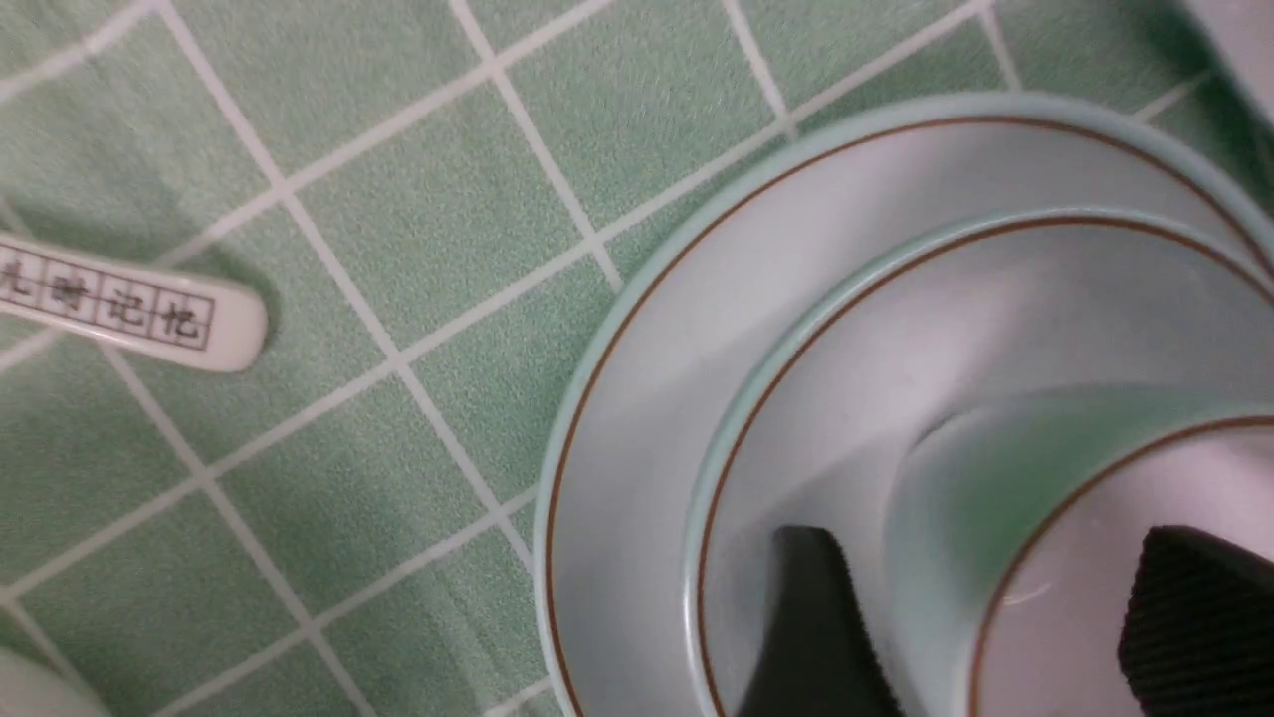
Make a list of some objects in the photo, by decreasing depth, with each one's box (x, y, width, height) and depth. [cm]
- small white plate: [683, 209, 591, 505], 18.2 cm
- large white plate: [535, 94, 739, 623], 17.4 cm
- white ceramic spoon: [0, 233, 268, 139], 16.7 cm

